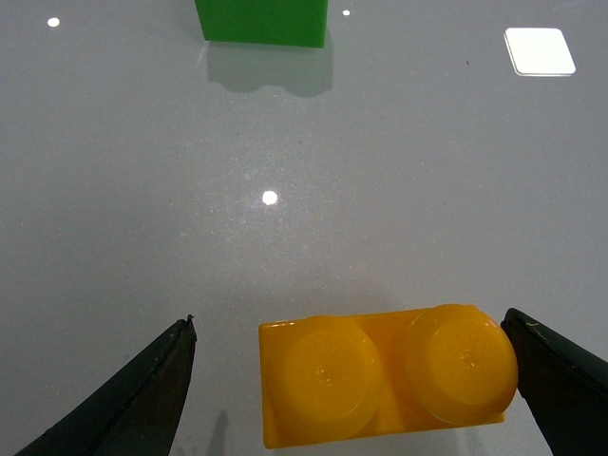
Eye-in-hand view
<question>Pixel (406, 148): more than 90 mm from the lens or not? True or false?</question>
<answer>true</answer>
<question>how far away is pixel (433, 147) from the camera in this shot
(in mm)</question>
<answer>about 182 mm</answer>
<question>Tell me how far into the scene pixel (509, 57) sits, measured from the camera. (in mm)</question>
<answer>about 209 mm</answer>
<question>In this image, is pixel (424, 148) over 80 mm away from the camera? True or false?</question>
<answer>true</answer>
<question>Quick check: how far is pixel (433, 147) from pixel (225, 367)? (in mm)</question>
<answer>about 136 mm</answer>
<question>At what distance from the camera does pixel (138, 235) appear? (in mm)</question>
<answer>about 160 mm</answer>
